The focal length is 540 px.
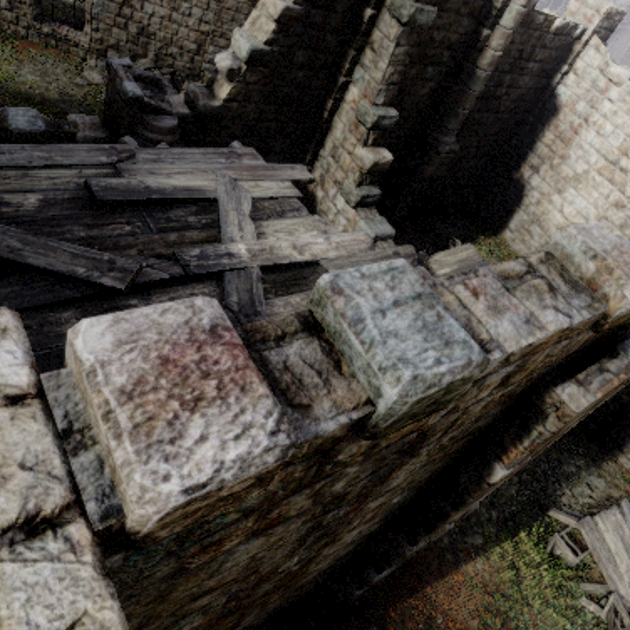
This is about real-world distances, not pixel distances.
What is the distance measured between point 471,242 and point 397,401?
18726 mm

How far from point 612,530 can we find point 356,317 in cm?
1136

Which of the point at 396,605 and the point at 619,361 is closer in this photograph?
the point at 619,361

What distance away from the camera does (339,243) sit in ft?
20.7

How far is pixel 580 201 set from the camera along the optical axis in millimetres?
18016

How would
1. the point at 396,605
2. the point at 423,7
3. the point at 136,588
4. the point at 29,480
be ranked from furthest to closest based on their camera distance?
the point at 423,7 > the point at 396,605 > the point at 136,588 > the point at 29,480

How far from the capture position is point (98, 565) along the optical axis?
170cm

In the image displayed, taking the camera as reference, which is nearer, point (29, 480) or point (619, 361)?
point (29, 480)

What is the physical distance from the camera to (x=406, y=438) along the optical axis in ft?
10.9

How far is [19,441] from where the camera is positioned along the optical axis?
6.04ft

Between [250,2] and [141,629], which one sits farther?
[250,2]

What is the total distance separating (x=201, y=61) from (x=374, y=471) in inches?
812

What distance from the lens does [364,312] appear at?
255 centimetres

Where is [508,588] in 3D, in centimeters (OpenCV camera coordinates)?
(372, 520, 1025)

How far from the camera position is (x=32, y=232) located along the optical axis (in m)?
4.98

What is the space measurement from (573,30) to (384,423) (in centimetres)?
1879

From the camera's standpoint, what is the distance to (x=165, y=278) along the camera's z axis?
16.1ft

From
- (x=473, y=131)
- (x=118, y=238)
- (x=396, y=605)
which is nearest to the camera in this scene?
(x=118, y=238)

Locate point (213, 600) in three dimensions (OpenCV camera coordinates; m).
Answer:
(-0.72, 2.08, 4.09)

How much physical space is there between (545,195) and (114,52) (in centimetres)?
1693

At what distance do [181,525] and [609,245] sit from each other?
3.64m

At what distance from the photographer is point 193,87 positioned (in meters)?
12.0

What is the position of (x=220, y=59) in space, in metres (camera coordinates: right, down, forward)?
(-2.03, -5.59, 11.59)
